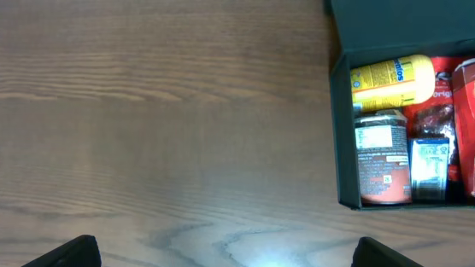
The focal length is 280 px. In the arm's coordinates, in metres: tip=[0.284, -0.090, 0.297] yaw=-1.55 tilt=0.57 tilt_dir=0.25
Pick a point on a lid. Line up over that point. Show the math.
Lid: at (378, 22)
Where the gripper would land: (252, 196)
Gap right in the picture ~ 0.149 m
Gap up in the picture ~ 0.209 m
Picture right, in the arm's axes = (cos(yaw), sin(yaw)) = (cos(-1.55), sin(-1.55)) = (0.021, -1.000)
Picture up, in the arm's axes = (-sin(yaw), cos(yaw)) = (1.000, 0.021)
Move = gap right * picture right + gap up * picture up = 0.149 * (0.021, -1.000) + 0.209 * (1.000, 0.021) = (0.212, -0.145) m
Goal = tip + move = (0.284, -0.090) + (0.212, -0.145) = (0.496, -0.235) m
Distance to move = sqrt(0.212**2 + (-0.145)**2) = 0.257 m
Lined up to begin with (within 0.02 m)? 0.257 >= 0.02, so no
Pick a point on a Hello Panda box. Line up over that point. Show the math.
Hello Panda box: at (474, 72)
Where the gripper would land: (252, 196)
Gap right in the picture ~ 0.235 m
Gap up in the picture ~ 0.139 m
Picture right, in the arm's axes = (cos(yaw), sin(yaw)) = (cos(-1.55), sin(-1.55)) = (0.021, -1.000)
Picture up, in the arm's axes = (-sin(yaw), cos(yaw)) = (1.000, 0.021)
Move = gap right * picture right + gap up * picture up = 0.235 * (0.021, -1.000) + 0.139 * (1.000, 0.021) = (0.144, -0.232) m
Goal = tip + move = (0.284, -0.090) + (0.144, -0.232) = (0.428, -0.322) m
Distance to move = sqrt(0.144**2 + (-0.232)**2) = 0.273 m
Lined up to begin with (within 0.02 m)? 0.273 >= 0.02, so no
